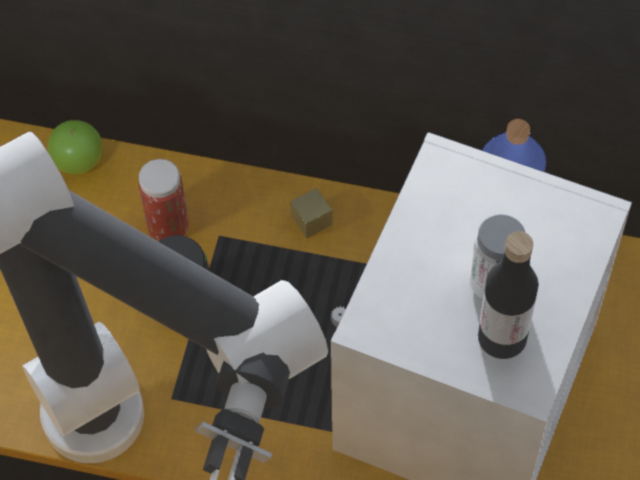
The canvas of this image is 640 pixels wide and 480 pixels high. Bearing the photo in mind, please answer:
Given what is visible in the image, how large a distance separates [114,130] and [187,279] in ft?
3.82

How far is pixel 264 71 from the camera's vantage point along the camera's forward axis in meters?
2.83

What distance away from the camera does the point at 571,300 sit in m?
2.06

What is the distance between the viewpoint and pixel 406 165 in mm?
2984

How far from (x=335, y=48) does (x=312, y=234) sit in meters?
0.38

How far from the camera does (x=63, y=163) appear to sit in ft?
8.24

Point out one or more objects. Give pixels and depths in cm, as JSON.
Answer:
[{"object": "bottle", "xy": [509, 300], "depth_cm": 189.6}]

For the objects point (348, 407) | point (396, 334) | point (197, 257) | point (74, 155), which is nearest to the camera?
point (396, 334)

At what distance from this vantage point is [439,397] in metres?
2.05

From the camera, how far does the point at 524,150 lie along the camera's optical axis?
2.24m

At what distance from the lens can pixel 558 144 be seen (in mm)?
2820

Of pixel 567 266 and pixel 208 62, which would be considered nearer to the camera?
pixel 567 266

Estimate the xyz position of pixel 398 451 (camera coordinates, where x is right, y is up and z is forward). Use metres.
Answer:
(0.105, -0.282, 2.243)

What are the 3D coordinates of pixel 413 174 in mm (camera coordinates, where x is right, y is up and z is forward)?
(119, 84, 2151)

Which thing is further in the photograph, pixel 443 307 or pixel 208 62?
pixel 208 62

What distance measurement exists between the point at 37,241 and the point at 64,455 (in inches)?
19.24

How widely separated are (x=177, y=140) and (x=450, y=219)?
1069 mm

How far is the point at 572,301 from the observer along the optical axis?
2.06 m
